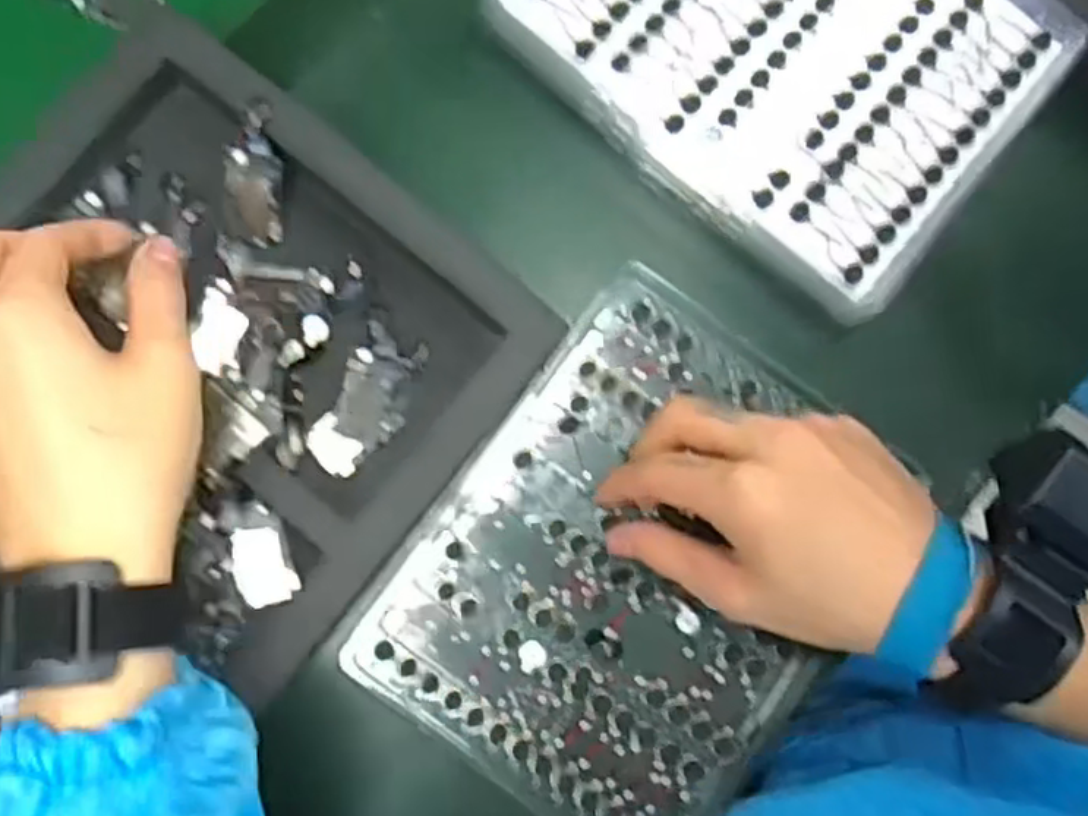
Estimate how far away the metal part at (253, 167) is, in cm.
39.4
